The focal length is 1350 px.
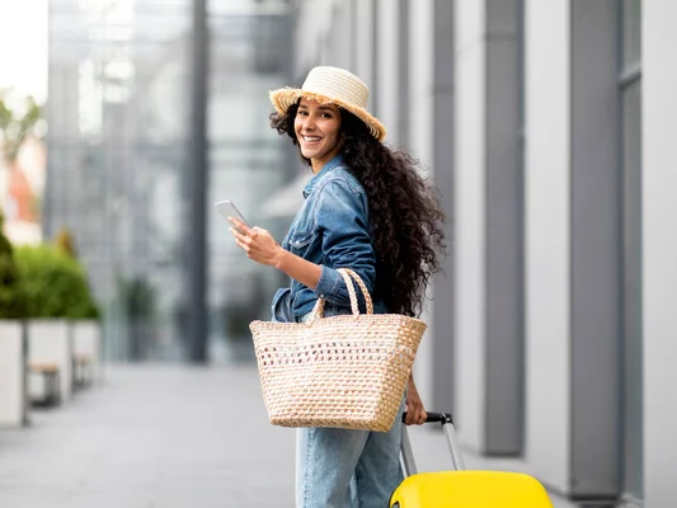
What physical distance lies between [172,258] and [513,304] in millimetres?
21270

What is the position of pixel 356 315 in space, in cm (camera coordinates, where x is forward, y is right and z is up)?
(356, 5, -16)

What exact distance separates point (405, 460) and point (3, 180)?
2437 inches

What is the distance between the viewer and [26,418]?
45.7ft

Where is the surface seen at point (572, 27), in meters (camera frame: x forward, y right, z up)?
(8.58, 1.49, 1.45)

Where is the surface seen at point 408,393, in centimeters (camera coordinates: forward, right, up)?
(399, 21, -41)

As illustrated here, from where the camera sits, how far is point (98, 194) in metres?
31.9

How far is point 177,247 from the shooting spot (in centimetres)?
3191

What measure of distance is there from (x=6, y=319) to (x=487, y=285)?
5.09m

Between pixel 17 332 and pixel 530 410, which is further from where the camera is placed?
pixel 17 332

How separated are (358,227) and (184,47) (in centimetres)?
2924

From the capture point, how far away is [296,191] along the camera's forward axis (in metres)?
24.4

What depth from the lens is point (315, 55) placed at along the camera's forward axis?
92.0 ft

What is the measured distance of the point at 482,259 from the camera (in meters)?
11.3

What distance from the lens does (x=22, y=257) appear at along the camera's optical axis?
21.0 meters

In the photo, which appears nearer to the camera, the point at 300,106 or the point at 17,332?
the point at 300,106

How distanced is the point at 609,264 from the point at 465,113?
396 centimetres

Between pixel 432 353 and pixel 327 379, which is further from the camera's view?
pixel 432 353

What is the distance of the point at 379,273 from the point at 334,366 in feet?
1.54

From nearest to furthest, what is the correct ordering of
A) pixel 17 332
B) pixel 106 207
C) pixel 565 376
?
1. pixel 565 376
2. pixel 17 332
3. pixel 106 207

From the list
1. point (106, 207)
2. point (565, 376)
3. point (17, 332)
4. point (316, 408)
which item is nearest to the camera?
point (316, 408)

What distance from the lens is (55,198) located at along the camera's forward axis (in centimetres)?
3188

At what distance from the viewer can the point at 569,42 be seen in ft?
28.1
